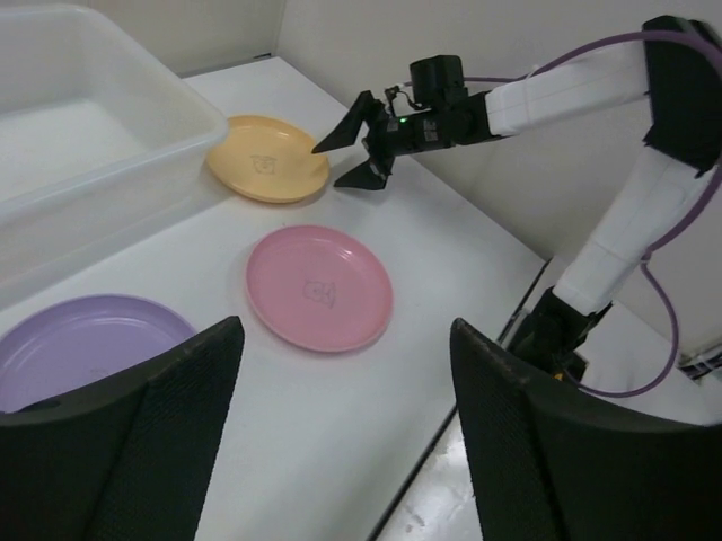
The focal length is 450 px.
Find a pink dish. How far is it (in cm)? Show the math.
Pixel: (317, 286)
Opposite edges: (247, 289), (392, 289)
Apparent size = 392 - 247 = 145 px
Actual size ≈ 19.9 cm
Distance from the camera = focal length * actual size / apparent size = 450 * 19.9 / 145 = 61.8 cm
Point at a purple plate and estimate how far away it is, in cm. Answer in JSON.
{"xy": [81, 340], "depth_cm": 44.8}
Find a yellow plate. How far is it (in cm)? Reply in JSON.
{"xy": [264, 160], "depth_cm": 71.4}
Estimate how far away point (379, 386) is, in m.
0.536
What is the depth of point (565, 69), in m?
0.442
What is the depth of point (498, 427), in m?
0.096
